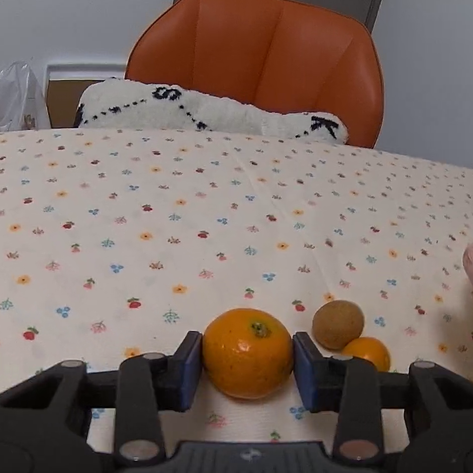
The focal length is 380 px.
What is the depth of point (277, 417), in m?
0.154
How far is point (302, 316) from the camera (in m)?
0.205
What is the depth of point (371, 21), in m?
1.416
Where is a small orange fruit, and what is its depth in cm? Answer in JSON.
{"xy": [246, 346], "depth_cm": 14.0}
